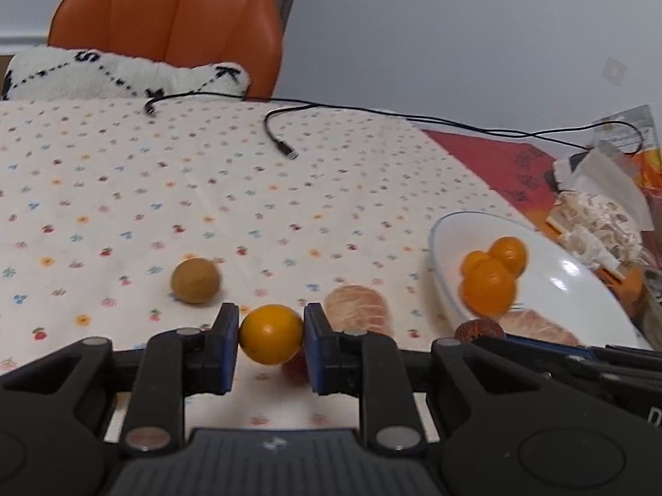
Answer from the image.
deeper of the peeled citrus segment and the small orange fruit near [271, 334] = The peeled citrus segment
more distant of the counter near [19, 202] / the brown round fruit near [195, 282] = The counter
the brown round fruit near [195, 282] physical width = 2.8 centimeters
